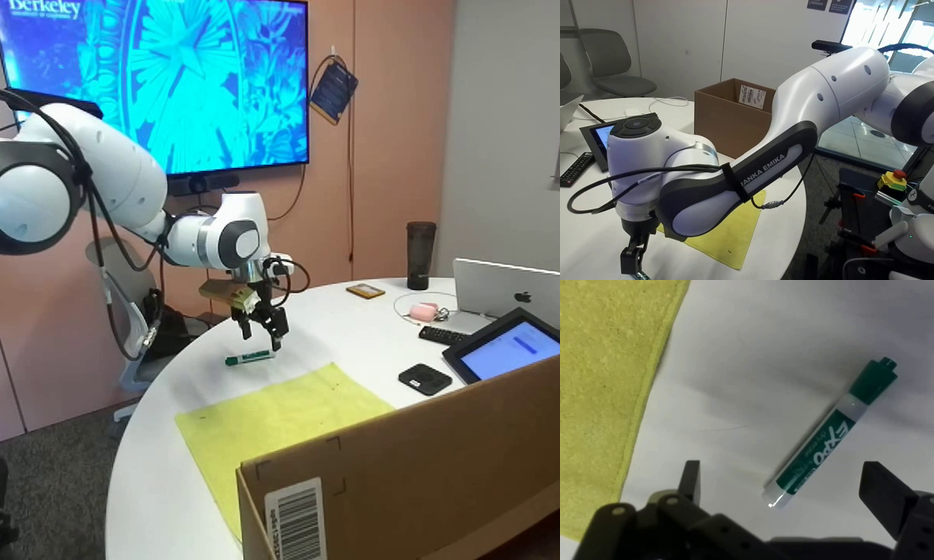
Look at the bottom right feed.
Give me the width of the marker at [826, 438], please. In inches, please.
Around 0.7 in

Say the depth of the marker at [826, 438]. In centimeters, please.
Around 19.7 cm

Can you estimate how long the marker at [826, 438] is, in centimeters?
Around 12.6 cm

